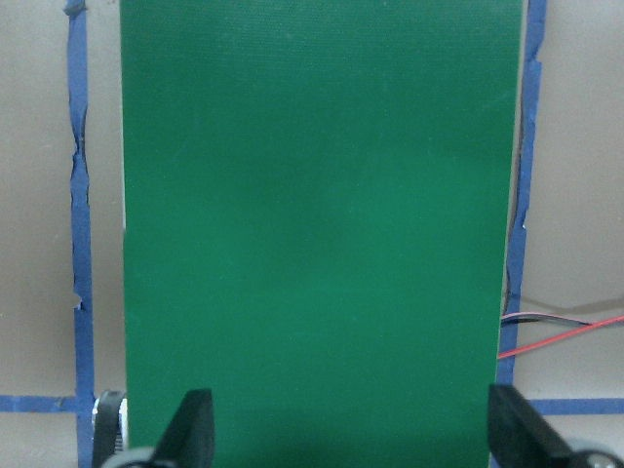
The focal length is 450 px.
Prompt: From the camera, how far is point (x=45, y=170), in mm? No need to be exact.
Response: approx. 242 millimeters

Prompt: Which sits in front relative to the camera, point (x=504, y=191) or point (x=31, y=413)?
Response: point (x=504, y=191)

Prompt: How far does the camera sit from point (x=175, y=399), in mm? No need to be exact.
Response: approx. 181 millimeters

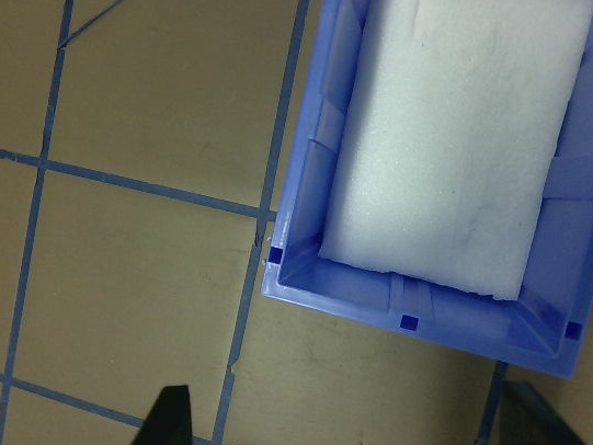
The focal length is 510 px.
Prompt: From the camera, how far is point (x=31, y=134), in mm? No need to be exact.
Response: approx. 529 millimeters

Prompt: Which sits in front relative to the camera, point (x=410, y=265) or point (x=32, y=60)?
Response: point (x=410, y=265)

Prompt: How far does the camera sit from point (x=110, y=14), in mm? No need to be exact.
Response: approx. 503 millimeters

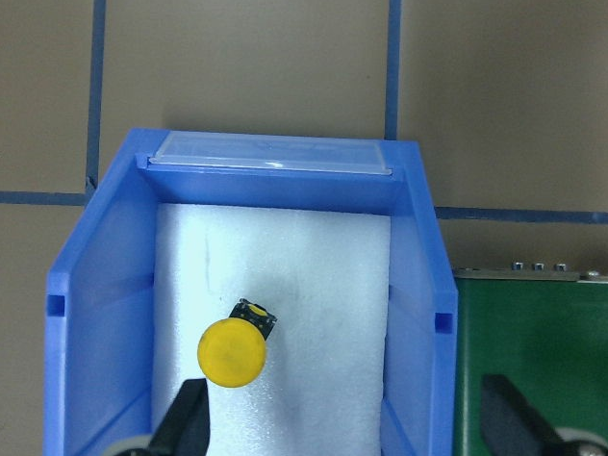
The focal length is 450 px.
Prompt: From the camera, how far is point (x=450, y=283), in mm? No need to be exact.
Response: approx. 223 millimeters

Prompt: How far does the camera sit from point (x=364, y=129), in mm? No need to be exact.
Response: approx. 361 millimeters

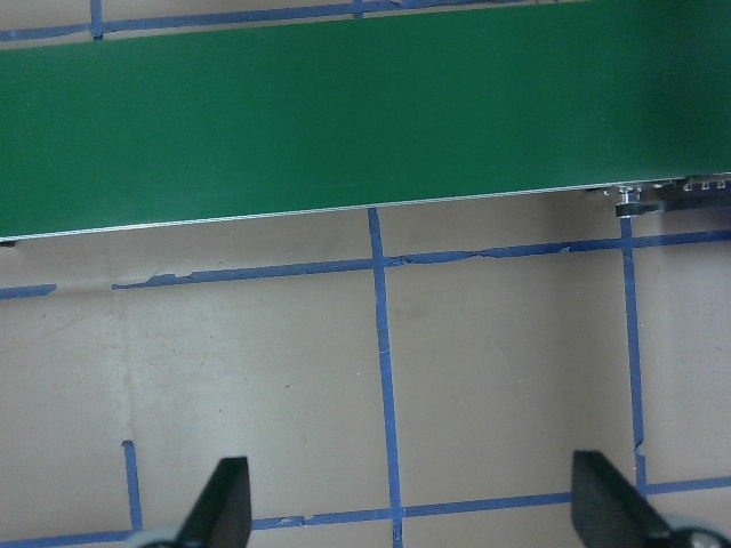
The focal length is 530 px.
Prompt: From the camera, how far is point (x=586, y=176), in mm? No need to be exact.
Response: approx. 429 millimeters

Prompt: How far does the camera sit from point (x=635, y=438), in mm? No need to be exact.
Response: approx. 516 millimeters

